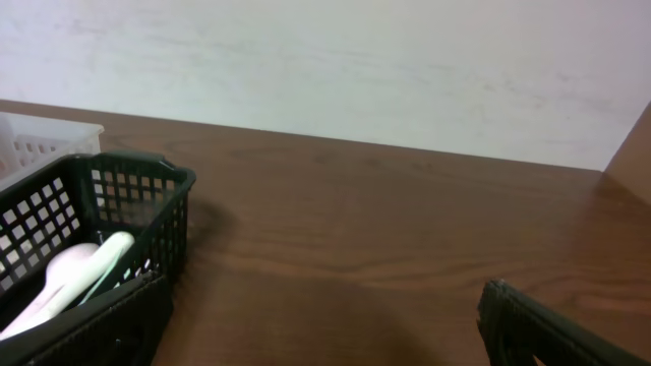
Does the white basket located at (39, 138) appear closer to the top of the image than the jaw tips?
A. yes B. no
A
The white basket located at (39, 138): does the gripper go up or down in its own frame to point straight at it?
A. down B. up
A
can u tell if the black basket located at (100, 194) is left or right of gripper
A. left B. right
A
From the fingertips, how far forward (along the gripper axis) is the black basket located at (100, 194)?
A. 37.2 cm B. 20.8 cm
B
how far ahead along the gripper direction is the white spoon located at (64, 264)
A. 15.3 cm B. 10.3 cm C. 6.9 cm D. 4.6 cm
A
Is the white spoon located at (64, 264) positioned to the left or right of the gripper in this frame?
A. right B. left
B
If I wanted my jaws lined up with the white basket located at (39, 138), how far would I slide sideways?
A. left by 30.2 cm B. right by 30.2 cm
A
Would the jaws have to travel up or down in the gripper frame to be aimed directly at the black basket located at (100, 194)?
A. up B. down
B
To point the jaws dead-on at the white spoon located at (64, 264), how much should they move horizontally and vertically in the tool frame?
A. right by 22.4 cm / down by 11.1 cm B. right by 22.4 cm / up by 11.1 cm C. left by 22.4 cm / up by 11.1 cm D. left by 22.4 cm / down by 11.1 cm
D
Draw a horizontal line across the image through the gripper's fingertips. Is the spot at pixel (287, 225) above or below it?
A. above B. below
A
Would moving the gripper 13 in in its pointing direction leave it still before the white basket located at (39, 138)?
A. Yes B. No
B
